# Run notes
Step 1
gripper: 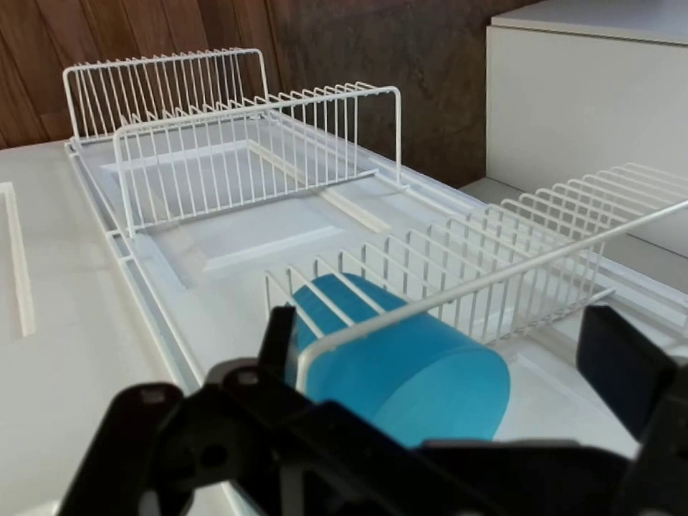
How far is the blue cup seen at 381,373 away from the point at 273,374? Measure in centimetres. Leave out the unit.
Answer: 6.5
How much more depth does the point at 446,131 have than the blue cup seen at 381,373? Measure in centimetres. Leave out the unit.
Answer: 103.6
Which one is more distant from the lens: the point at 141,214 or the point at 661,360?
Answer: point at 141,214
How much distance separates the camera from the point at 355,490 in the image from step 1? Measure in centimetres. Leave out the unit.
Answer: 7.9
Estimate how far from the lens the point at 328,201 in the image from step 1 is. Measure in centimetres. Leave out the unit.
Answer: 57.8
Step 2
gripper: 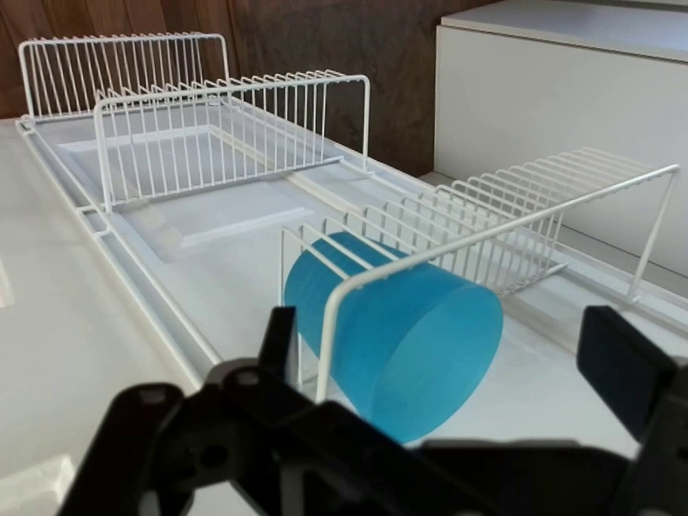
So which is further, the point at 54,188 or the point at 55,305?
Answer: point at 54,188
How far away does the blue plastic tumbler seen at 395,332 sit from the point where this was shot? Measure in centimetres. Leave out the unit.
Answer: 19.8
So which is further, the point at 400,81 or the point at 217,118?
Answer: point at 400,81
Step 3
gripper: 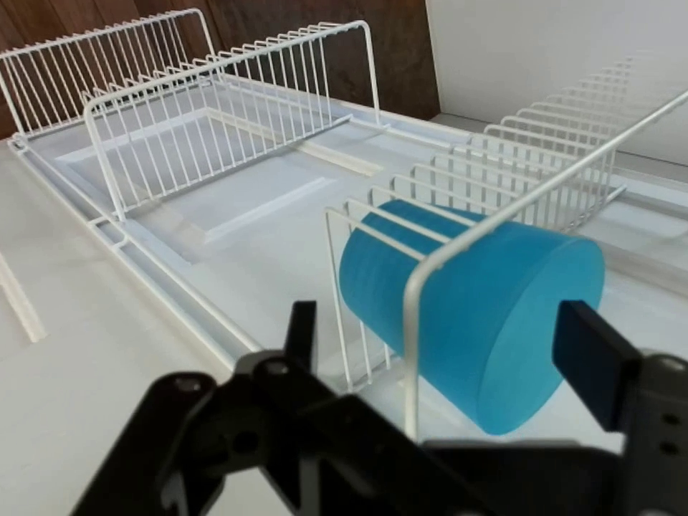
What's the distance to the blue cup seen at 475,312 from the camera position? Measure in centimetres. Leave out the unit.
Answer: 16.8
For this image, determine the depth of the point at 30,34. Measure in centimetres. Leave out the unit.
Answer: 74.8
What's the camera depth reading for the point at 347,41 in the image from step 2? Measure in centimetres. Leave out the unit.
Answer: 109.0
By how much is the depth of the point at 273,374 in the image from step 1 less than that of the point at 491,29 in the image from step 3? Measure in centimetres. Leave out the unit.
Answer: 96.9
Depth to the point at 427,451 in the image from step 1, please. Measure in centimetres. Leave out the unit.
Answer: 9.4
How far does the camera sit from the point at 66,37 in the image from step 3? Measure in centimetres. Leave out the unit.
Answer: 74.0
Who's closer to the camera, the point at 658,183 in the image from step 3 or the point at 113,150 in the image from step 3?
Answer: point at 658,183 in the image from step 3
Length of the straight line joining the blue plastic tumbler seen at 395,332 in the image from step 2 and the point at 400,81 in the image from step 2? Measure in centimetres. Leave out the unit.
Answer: 110.7
